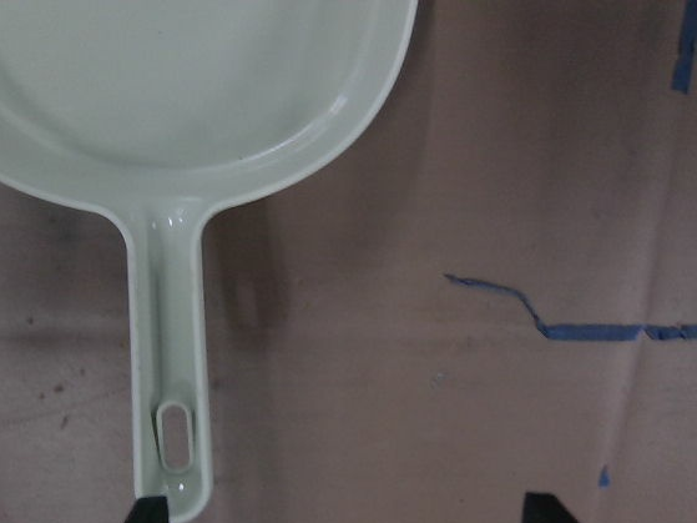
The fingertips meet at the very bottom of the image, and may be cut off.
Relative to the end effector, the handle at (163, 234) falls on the left.
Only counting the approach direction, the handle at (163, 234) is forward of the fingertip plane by 9 centimeters.
